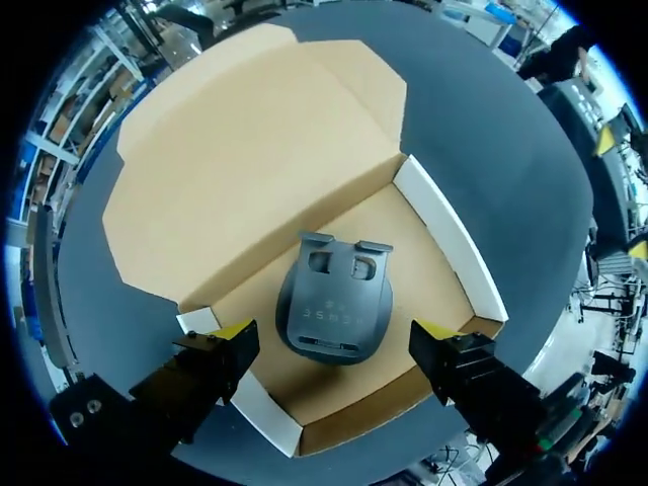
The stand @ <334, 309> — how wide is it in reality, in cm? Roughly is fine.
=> Maybe 9 cm.
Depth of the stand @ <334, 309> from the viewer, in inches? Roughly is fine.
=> Maybe 6 in.
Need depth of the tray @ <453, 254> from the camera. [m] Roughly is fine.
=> Maybe 0.15 m.
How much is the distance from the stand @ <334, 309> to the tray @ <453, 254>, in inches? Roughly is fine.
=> ~4 in
